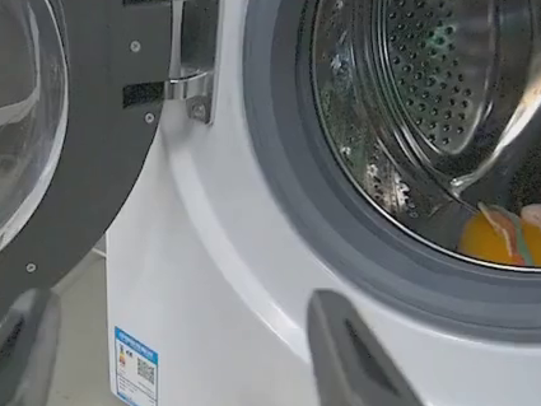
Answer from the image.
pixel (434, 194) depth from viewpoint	33.1 in.
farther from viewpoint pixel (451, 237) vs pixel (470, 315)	Pixel (451, 237).
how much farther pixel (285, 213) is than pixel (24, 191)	5.5 in.
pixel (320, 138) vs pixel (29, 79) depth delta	6.3 in.
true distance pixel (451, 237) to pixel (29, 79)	20.0 in.
